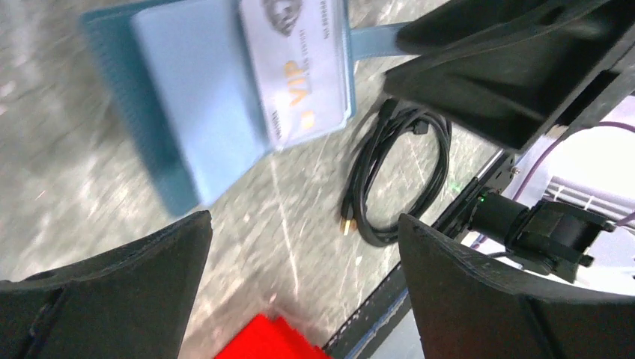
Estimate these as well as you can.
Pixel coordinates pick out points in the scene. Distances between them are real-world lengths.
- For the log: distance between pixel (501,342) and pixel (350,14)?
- 219 mm.
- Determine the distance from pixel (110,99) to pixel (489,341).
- 183 mm.
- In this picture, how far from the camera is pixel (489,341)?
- 70 mm.
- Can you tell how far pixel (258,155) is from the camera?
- 208 mm.
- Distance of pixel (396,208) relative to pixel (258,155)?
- 203 mm.
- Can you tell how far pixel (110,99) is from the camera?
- 159 mm.
